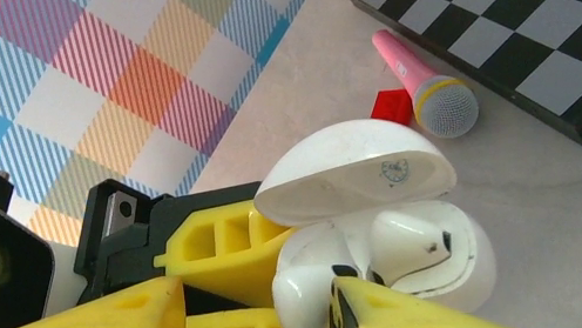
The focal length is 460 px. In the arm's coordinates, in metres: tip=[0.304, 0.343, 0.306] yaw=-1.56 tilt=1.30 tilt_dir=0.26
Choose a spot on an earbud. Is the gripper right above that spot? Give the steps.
Earbud: at (407, 245)
Going straight down, the gripper lands at: (285, 313)
Error right in the image ≈ 0.027 m
Error up in the image ≈ 0.008 m
Image right, in the arm's axes = (cos(yaw), sin(yaw)) = (cos(-1.56), sin(-1.56)) = (0.011, -1.000)
Image up, in the arm's axes = (-sin(yaw), cos(yaw)) = (1.000, 0.011)
Move = error right × image right + error up × image up = 0.027 × (0.011, -1.000) + 0.008 × (1.000, 0.011) = (0.008, -0.027) m
Goal = tip + move = (0.304, 0.343) + (0.008, -0.027) = (0.312, 0.316) m
Length of the move = √(0.008² + (-0.027)²) = 0.028 m
Lined up (within 0.02 m)? 0.028 ≥ 0.02, so no
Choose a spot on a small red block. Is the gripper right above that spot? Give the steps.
Small red block: at (393, 106)
Going straight down, the gripper lands at: (285, 313)
Error right in the image ≈ -0.052 m (measured parallel to the ground, though from here the point appears right of the landing spot)
Error up in the image ≈ 0.284 m
Image right, in the arm's axes = (cos(yaw), sin(yaw)) = (cos(-1.56), sin(-1.56)) = (0.011, -1.000)
Image up, in the arm's axes = (-sin(yaw), cos(yaw)) = (1.000, 0.011)
Move = error right × image right + error up × image up = -0.052 × (0.011, -1.000) + 0.284 × (1.000, 0.011) = (0.283, 0.055) m
Goal = tip + move = (0.304, 0.343) + (0.283, 0.055) = (0.587, 0.398) m
Length of the move = √(0.283² + 0.055²) = 0.288 m
Lined up (within 0.02 m)? 0.288 ≥ 0.02, so no
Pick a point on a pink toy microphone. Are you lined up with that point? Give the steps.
Pink toy microphone: at (446, 107)
Going straight down, the gripper lands at: (285, 313)
Error right in the image ≈ -0.003 m
Error up in the image ≈ 0.238 m
Image right, in the arm's axes = (cos(yaw), sin(yaw)) = (cos(-1.56), sin(-1.56)) = (0.011, -1.000)
Image up, in the arm's axes = (-sin(yaw), cos(yaw)) = (1.000, 0.011)
Move = error right × image right + error up × image up = -0.003 × (0.011, -1.000) + 0.238 × (1.000, 0.011) = (0.238, 0.006) m
Goal = tip + move = (0.304, 0.343) + (0.238, 0.006) = (0.542, 0.349) m
Length of the move = √(0.238² + 0.006²) = 0.238 m
Lined up (within 0.02 m)? 0.238 ≥ 0.02, so no
